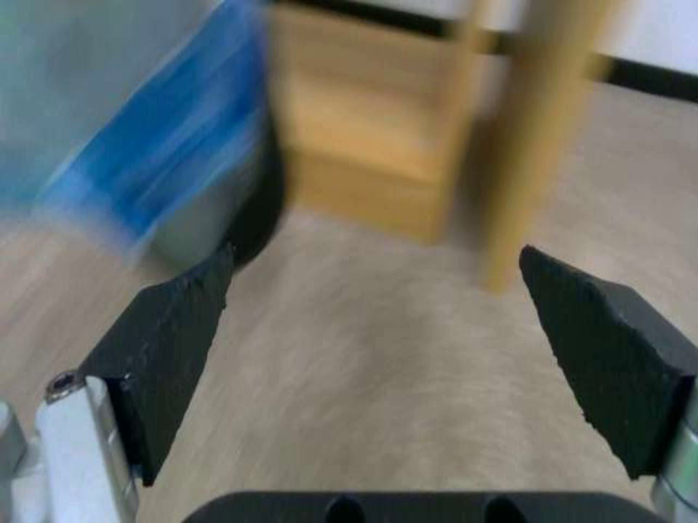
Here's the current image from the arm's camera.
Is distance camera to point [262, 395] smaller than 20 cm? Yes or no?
no
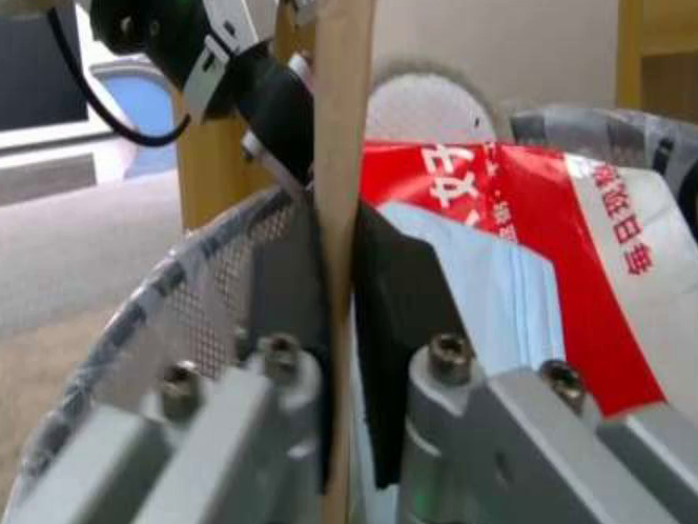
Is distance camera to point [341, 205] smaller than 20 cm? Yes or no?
yes
